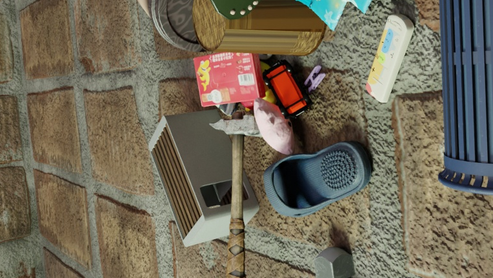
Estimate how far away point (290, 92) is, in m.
0.92
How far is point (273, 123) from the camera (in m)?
0.93
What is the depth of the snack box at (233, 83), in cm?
101.2
